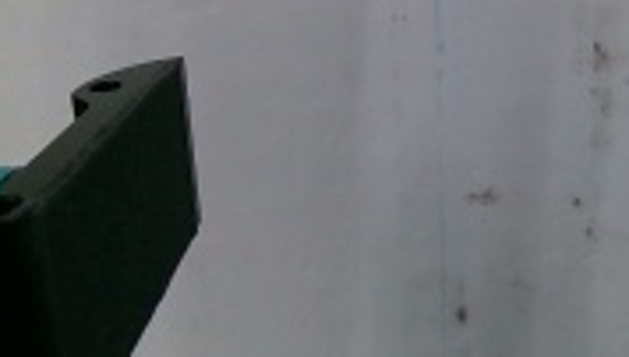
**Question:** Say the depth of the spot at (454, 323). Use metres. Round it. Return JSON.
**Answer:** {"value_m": 0.20}

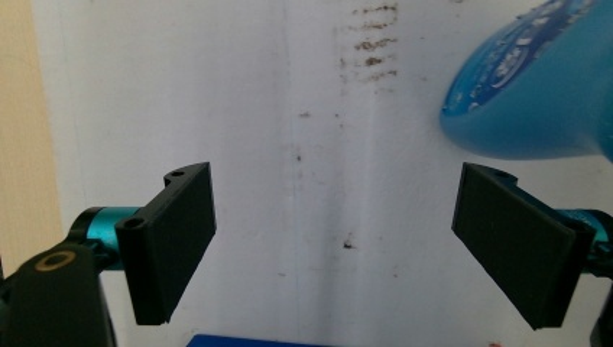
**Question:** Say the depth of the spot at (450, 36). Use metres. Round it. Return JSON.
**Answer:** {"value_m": 0.21}

